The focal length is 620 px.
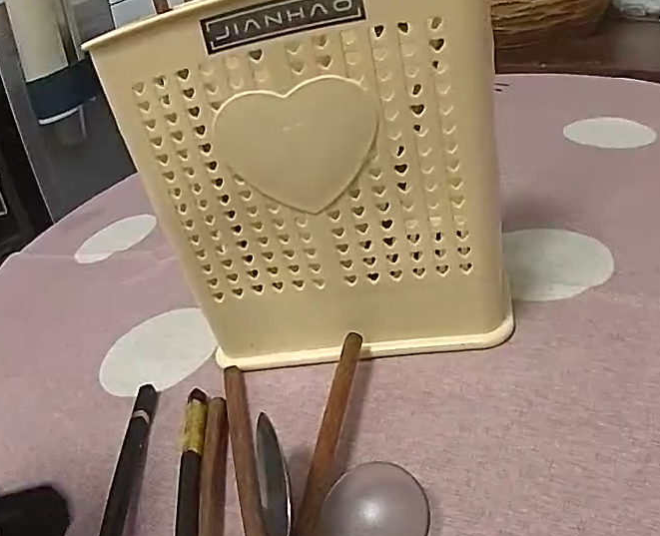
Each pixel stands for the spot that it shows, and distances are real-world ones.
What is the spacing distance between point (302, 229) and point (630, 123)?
335 millimetres

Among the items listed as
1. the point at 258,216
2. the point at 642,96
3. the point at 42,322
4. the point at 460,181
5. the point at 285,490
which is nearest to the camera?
the point at 285,490

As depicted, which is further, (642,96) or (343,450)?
(642,96)

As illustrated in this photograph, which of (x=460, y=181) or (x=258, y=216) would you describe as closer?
(x=460, y=181)

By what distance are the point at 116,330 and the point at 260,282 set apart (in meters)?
0.130

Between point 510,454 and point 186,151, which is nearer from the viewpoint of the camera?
point 510,454

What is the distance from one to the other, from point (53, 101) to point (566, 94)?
25.74 inches

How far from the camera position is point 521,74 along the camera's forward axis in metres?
0.604

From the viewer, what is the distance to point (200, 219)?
0.231 meters

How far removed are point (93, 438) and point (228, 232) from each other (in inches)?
4.42

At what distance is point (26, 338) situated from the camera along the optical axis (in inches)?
14.26

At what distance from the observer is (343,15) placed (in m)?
0.181

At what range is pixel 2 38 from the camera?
739mm

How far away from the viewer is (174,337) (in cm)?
30.9

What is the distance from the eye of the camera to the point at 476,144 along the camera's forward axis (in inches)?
7.84

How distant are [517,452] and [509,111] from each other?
0.377 m

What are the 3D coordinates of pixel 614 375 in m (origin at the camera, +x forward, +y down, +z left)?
(0.209, 0.038, -0.106)

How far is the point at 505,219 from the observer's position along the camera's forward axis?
1.087ft

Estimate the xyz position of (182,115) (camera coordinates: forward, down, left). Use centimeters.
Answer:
(20.8, -5.5, 5.3)

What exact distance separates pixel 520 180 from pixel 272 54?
22.8cm

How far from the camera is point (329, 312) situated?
0.812 feet

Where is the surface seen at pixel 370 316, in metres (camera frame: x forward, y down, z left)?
(0.245, 0.020, -0.016)

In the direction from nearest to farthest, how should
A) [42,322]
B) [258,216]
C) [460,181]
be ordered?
[460,181], [258,216], [42,322]
